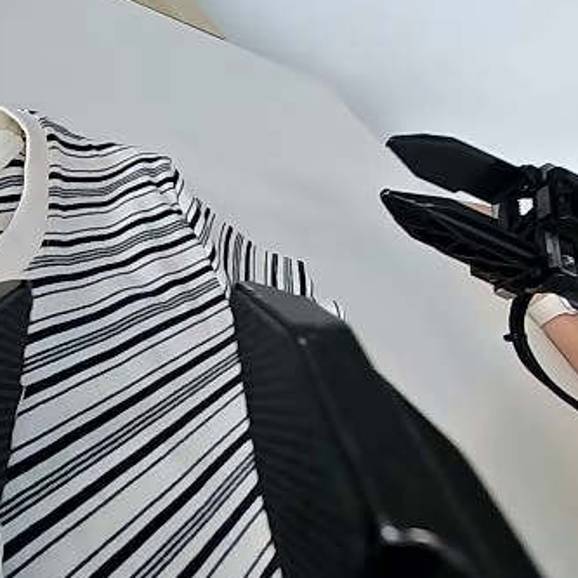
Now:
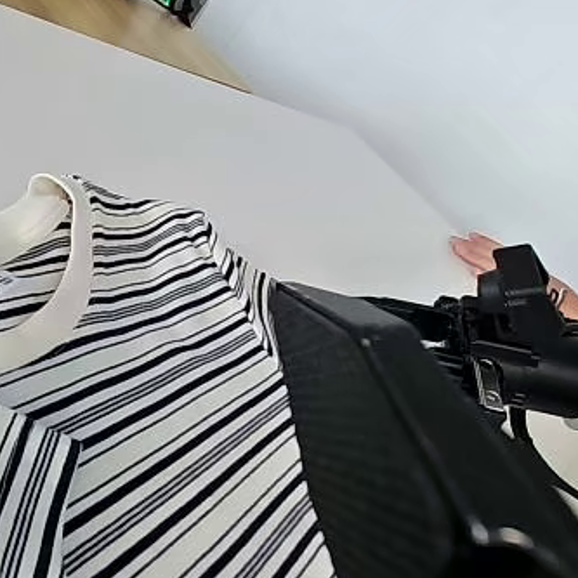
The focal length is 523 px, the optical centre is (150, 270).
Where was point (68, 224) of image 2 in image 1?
[21, 162]
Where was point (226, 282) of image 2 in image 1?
[191, 229]
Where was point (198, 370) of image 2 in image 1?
[157, 318]
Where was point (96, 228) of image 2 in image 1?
[53, 168]
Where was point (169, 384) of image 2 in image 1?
[125, 331]
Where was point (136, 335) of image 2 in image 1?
[91, 281]
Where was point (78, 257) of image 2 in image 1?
[32, 198]
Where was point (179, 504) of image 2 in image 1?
[129, 451]
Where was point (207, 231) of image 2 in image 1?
[173, 177]
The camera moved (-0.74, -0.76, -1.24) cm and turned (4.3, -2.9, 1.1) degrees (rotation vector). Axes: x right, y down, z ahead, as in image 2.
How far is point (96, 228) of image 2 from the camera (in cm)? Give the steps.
Same point in image 1: (53, 168)
Lens distortion: small
With the camera's turn undone = (53, 168) rotated by (-4.3, 2.9, -1.1) degrees = (80, 210)
Parallax in y = 210 - 228 = -18 px
Pixels from centre = 210 - 270 = -60 px
Depth = (focal length * move down - pixels from centre * move ahead) / parallax = (523 * (-0.76) - (-60) * (-1.24)) / (-18) = (-397.48 - 74.4) / (-18) = -471.88 / (-18) = 26.2 cm
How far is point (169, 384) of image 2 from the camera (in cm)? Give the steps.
Same point in image 1: (125, 331)
Lens distortion: small
With the camera's turn undone = (125, 331) rotated by (-4.3, 2.9, -1.1) degrees = (153, 371)
Parallax in x = 153 - 169 = -16 px
Pixels from centre = 153 - 150 = 3 px
Depth = (focal length * move right - pixels from centre * move ahead) / parallax = (523 * (-0.74) - 3 * (-1.24)) / (-16) = (-387.02 - (-3.72)) / (-16) = -383.3 / (-16) = 24.0 cm
